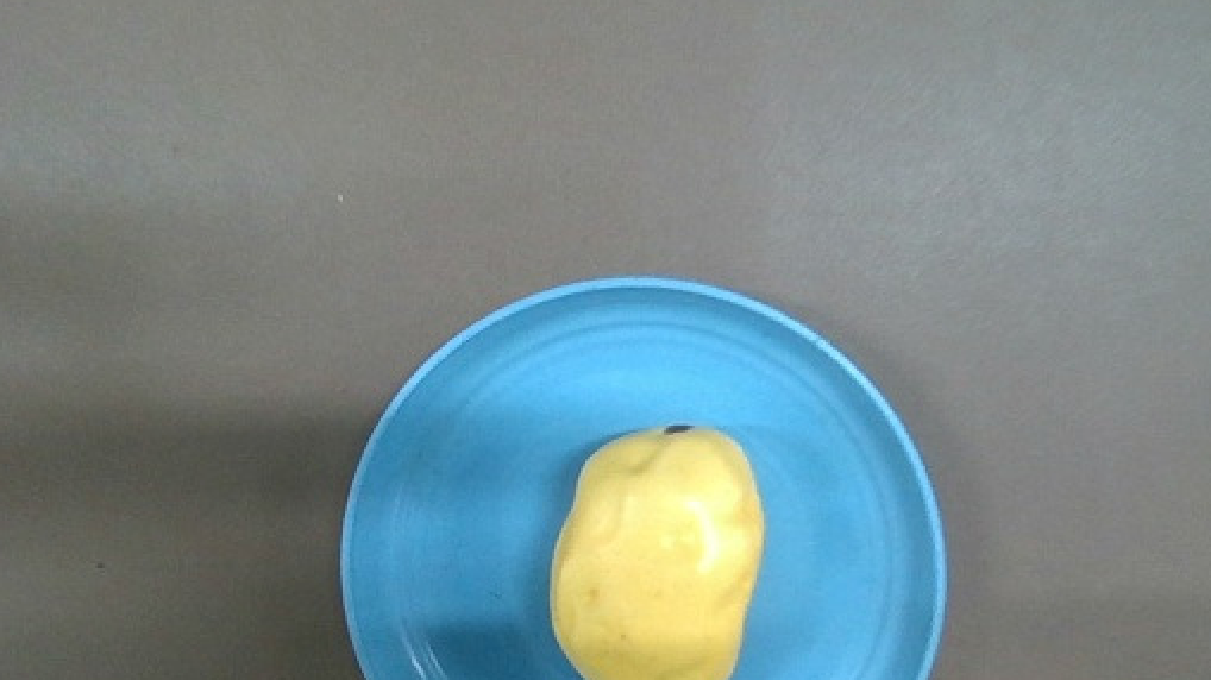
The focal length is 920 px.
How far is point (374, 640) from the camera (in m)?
0.31
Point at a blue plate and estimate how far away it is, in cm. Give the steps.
Location: (481, 445)
Edges: (343, 569), (945, 569)
Apparent size = 945 - 343 = 602 px
Actual size ~ 19.7 cm
Distance from the camera = focal length * actual size / apparent size = 920 * 19.7 / 602 = 30.1 cm
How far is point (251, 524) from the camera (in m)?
0.33
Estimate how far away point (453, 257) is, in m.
0.31
